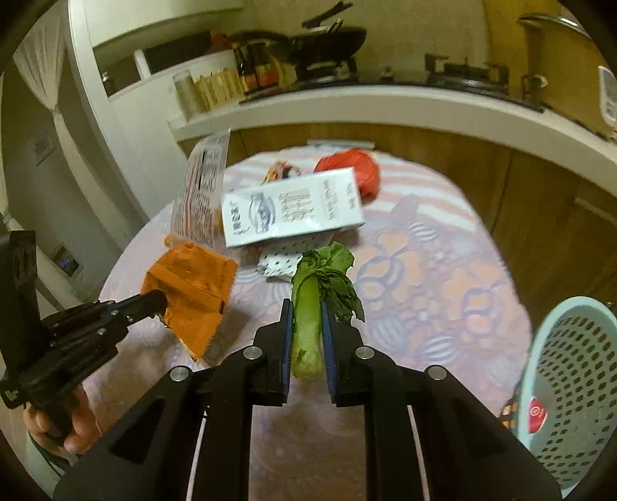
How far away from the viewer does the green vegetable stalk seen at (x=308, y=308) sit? 11.2cm.
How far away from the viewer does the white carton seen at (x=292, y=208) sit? 21.6cm.
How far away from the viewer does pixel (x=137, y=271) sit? 30.8cm.
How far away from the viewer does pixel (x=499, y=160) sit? 24.7cm.
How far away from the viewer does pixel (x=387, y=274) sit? 20.1cm.
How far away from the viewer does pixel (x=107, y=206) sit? 83.4cm.
